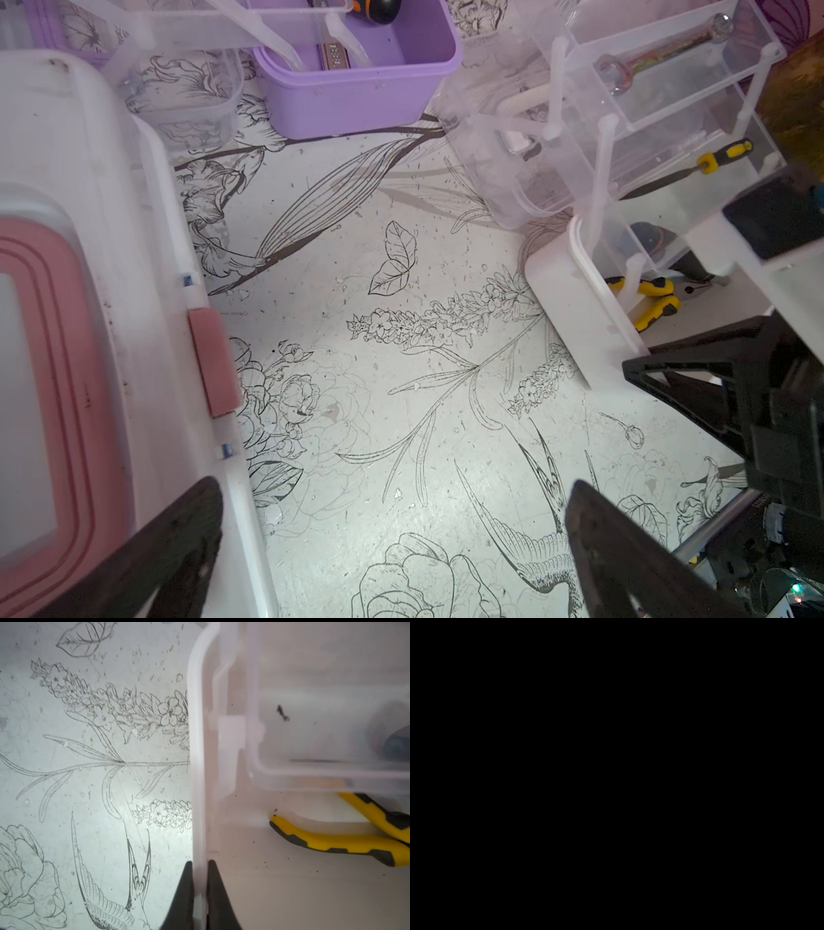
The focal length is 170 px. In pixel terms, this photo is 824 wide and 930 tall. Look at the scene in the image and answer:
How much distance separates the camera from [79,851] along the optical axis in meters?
0.176

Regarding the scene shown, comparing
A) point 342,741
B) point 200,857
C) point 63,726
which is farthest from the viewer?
point 63,726

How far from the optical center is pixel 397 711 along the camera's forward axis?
0.422 ft

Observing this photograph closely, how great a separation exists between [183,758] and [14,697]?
0.560 ft

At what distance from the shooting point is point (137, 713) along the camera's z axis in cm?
15.0

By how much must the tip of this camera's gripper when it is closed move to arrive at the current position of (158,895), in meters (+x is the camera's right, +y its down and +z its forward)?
(-0.045, 0.064, 0.079)

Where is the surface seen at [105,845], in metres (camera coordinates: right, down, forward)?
(-0.100, 0.065, 0.172)

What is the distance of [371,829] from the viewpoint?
0.466 feet

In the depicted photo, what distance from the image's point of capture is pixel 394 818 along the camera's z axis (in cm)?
12.6

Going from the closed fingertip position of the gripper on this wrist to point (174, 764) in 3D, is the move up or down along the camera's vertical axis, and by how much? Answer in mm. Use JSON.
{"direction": "up", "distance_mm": 59}

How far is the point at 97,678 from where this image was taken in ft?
0.486

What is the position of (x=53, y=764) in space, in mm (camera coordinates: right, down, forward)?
(-148, -10, 164)

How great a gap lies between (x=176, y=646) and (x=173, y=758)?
0.280ft

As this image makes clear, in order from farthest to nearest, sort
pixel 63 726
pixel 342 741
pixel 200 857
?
pixel 63 726 → pixel 342 741 → pixel 200 857

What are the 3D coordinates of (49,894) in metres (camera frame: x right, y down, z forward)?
(-0.171, 0.122, 0.187)

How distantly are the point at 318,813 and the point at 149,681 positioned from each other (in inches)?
6.88

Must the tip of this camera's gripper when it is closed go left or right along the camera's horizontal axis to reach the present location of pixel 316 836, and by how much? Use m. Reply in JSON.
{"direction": "right", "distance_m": 0.090}

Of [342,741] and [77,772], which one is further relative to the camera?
[77,772]

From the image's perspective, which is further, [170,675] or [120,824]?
[120,824]

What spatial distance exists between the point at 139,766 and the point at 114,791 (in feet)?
0.113

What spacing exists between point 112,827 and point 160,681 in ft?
0.442

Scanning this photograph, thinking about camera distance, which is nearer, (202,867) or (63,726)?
(202,867)

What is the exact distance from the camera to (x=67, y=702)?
15.3cm

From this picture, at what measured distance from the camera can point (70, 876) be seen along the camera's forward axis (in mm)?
182

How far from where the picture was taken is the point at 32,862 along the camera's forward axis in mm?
183

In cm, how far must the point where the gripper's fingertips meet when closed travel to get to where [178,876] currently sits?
8.9

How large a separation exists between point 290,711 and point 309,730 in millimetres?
20
